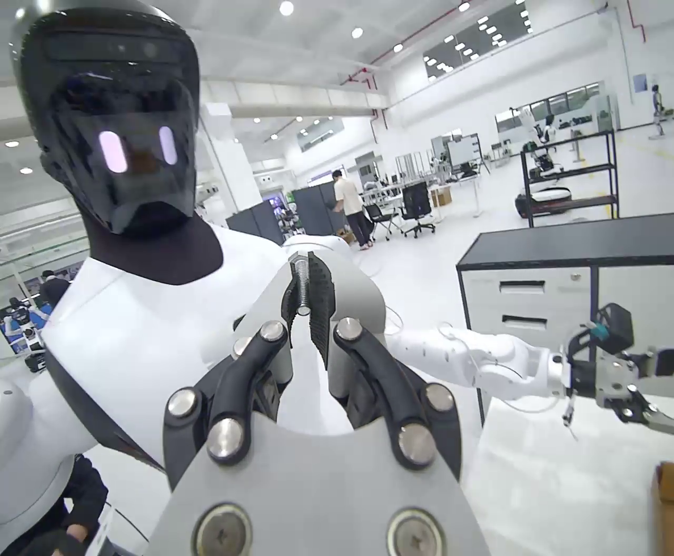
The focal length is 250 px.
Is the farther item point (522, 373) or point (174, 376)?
point (522, 373)

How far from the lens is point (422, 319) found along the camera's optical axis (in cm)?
238.2

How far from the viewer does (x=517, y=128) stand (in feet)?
16.673

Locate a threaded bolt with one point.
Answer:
(301,294)

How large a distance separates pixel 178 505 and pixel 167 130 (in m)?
0.310

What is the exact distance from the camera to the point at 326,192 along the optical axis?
15.621 feet

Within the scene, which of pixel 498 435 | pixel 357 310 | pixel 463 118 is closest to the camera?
pixel 357 310

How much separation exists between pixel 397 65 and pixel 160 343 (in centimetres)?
863.2

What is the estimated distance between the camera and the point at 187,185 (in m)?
0.303

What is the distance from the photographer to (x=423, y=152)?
6746 millimetres

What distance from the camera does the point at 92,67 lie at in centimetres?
19.0

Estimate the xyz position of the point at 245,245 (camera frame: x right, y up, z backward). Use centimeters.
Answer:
(-10.2, 3.2, -34.1)

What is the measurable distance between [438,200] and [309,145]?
12.206 ft

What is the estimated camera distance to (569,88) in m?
4.237

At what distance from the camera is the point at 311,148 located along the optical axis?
266.70 inches

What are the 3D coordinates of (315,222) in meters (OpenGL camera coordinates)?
(-0.115, 0.868, -4.740)

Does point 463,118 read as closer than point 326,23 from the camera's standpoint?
No

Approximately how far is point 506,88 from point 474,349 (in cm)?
713.5
